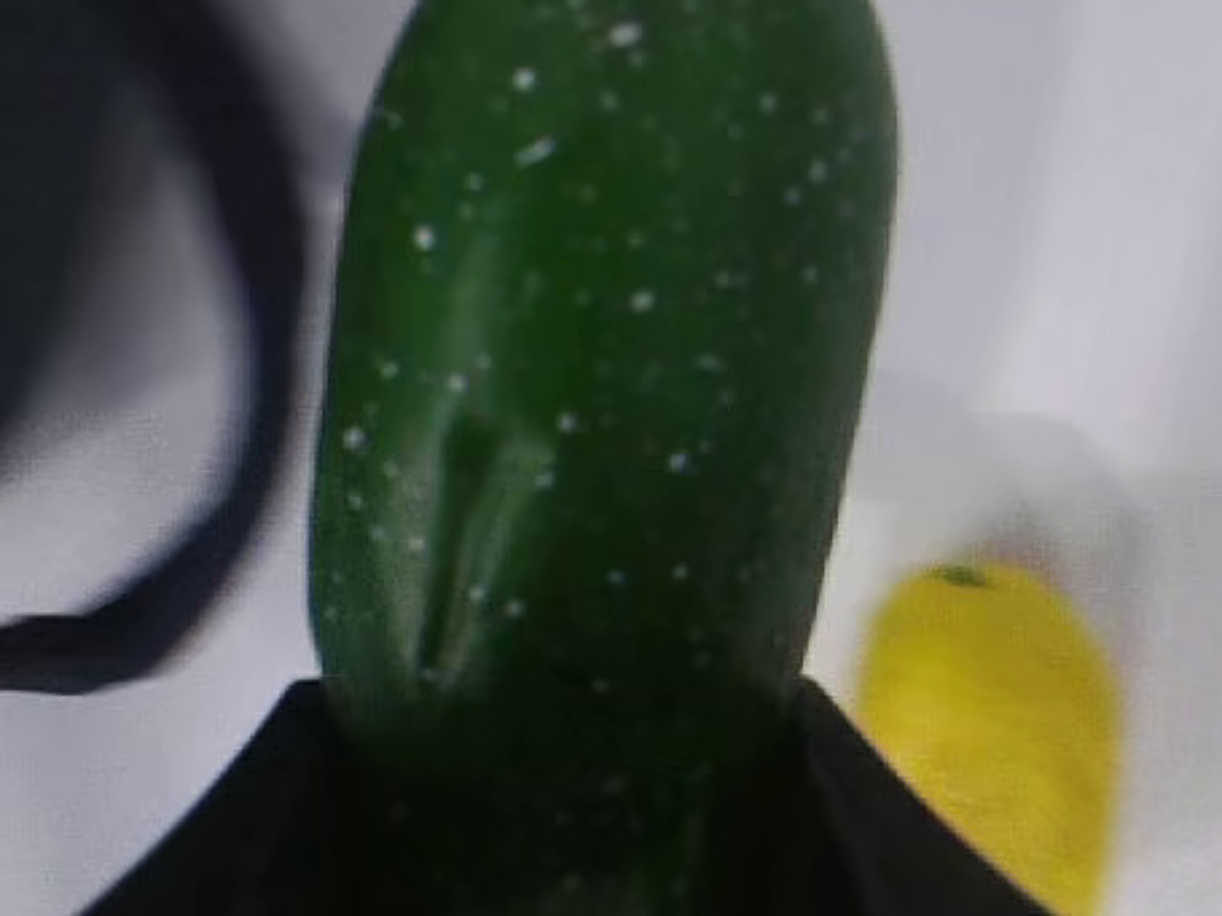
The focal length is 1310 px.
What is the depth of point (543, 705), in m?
0.096
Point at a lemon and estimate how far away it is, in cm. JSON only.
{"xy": [992, 718], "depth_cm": 20.8}
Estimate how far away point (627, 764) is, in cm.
9.8
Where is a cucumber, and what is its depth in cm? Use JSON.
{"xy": [594, 380], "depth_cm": 9.0}
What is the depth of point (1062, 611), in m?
0.218
